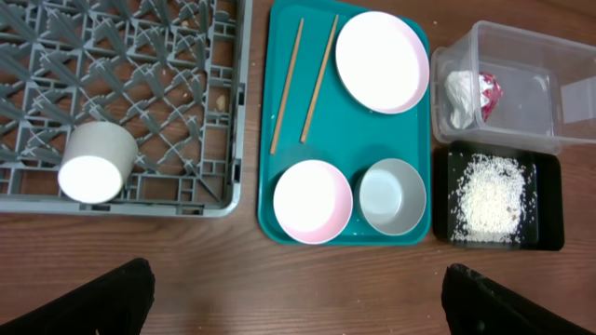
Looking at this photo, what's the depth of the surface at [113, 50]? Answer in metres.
The surface at [113, 50] sits about 0.414 metres away.
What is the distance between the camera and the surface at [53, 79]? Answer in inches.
15.4 inches from the camera.
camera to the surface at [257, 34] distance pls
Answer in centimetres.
Depth: 49.2 centimetres.
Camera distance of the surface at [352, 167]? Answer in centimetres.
Somewhere near 51.1 centimetres.
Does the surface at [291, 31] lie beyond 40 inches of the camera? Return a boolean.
false
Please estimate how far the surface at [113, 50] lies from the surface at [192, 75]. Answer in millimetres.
The distance is about 107 millimetres.
